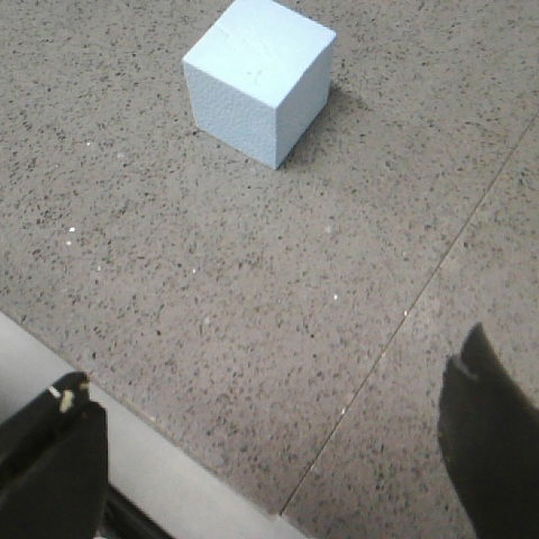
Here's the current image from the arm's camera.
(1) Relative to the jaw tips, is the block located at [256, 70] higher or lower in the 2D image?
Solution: higher
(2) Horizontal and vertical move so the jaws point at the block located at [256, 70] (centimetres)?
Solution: 0.5 centimetres left and 6.0 centimetres up
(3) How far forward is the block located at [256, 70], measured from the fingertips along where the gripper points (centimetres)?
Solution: 20.3 centimetres
